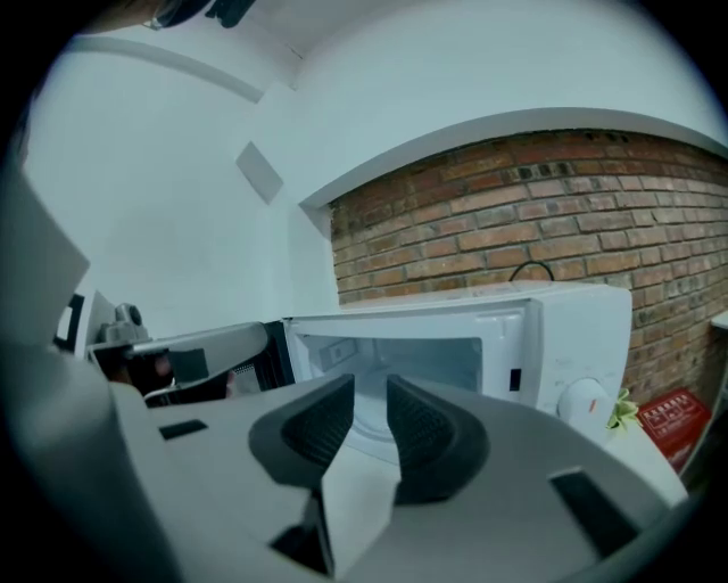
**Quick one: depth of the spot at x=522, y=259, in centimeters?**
36.7 centimeters.

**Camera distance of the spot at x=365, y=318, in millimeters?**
200 millimeters.

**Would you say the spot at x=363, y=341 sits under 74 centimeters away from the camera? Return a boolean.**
True

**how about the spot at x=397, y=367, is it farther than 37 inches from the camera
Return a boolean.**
False

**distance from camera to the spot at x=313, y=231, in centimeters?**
65.2 centimeters.

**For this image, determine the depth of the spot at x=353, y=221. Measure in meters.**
0.648 meters.

